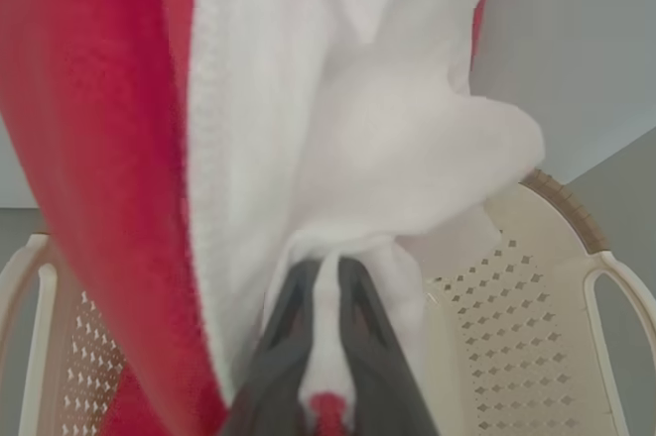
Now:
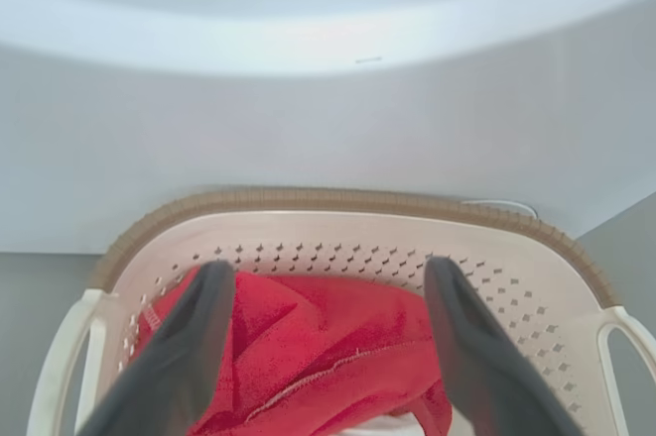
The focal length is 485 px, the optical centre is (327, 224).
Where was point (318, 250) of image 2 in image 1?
hidden
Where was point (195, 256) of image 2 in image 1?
hidden
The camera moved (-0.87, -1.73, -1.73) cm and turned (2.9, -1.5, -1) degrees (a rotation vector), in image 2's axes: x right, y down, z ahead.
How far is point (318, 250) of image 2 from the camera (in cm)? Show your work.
Match in image 1: hidden, so can't triangulate
Estimated depth ≈ 31.7 cm
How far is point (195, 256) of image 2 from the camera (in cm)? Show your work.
Match in image 1: hidden, so can't triangulate
Estimated depth ≈ 27.4 cm
